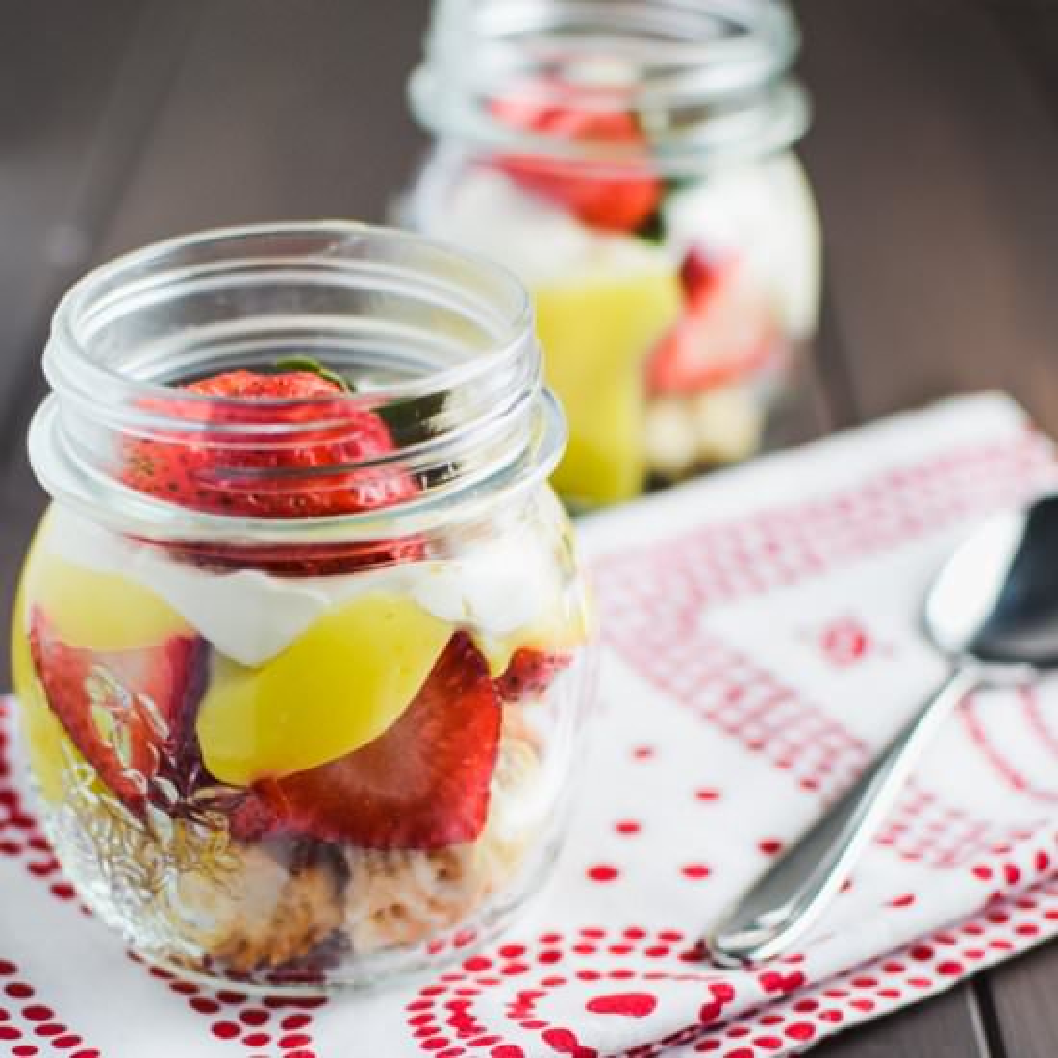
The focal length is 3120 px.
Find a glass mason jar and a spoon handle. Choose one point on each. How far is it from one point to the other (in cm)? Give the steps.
Glass mason jar: pixel (302, 604), depth ≈ 42.1 cm
Spoon handle: pixel (831, 843), depth ≈ 47.6 cm
Offset in the image plane ≈ 8.6 cm
Depth offset = 47.6 − 42.1 = 5.5 cm
Straight-line distance = √(offset in the image plane² + depth offset²) = √(8.6² + 5.5²) = 10.2 cm
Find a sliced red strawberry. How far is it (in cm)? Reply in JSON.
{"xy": [276, 464], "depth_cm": 42.3}
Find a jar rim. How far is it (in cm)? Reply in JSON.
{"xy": [260, 314], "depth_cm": 48.8}
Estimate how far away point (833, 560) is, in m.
0.576
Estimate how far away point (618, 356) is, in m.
0.585
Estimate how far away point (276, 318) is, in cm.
49.0
